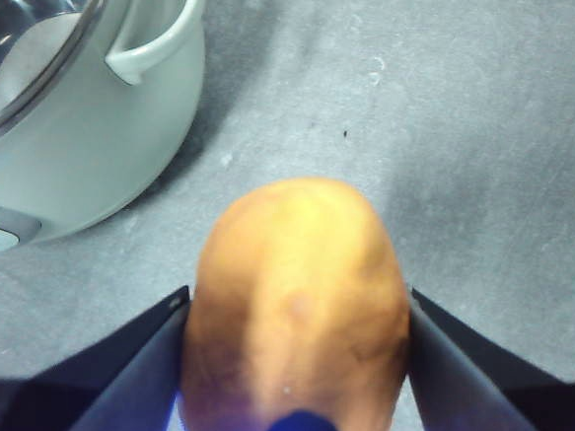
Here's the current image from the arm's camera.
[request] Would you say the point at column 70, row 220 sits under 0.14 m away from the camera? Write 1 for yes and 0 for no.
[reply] 0
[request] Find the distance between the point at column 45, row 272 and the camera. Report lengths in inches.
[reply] 12.8 in
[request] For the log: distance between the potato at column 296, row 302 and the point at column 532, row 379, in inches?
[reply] 1.8 in
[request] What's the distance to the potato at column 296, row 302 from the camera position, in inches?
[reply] 3.6 in
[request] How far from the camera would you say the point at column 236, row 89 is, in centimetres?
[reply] 33.3 cm
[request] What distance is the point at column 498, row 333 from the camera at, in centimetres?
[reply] 26.9 cm
